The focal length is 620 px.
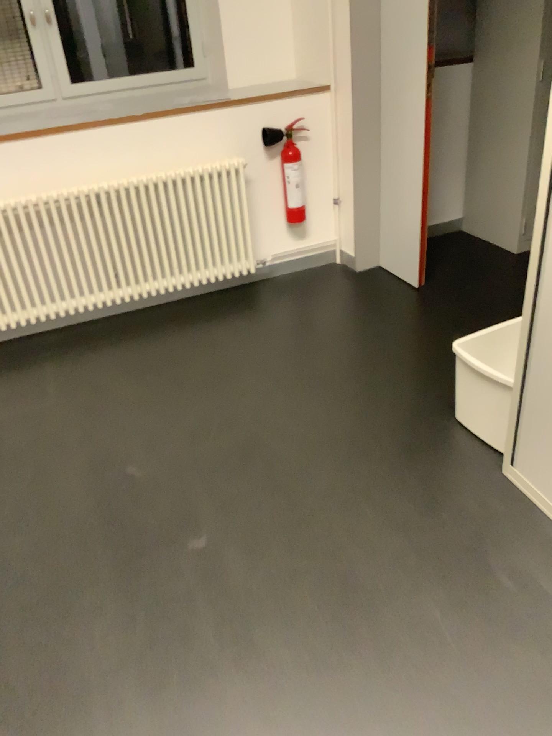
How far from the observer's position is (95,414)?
2.49m

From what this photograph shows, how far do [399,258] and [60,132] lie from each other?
1793mm

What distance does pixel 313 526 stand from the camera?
1880mm

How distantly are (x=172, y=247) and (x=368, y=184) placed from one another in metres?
1.11

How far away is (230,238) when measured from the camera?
3230mm

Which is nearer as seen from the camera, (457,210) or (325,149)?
(325,149)

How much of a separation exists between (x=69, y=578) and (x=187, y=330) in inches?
59.2

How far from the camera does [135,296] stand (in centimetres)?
320

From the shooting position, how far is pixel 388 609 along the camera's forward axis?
5.25 ft

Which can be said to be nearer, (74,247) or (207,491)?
(207,491)

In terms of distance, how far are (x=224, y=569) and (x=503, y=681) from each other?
0.77 meters

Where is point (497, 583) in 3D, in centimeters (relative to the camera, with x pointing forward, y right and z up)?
(164, 59, -59)

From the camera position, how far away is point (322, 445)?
221 centimetres

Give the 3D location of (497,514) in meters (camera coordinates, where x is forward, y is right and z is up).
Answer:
(1.85, 0.67, -0.46)

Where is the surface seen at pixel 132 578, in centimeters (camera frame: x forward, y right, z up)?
(176, -41, -62)

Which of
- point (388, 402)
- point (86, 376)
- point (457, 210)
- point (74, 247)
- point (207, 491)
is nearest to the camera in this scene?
point (207, 491)

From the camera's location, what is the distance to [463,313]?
9.66 feet

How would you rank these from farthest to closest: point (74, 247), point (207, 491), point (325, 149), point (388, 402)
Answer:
1. point (325, 149)
2. point (74, 247)
3. point (388, 402)
4. point (207, 491)

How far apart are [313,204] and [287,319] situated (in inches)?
32.7

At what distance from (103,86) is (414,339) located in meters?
2.29

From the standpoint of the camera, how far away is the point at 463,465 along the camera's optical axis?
2.04 m

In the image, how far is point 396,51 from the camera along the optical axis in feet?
9.49

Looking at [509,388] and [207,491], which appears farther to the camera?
[207,491]
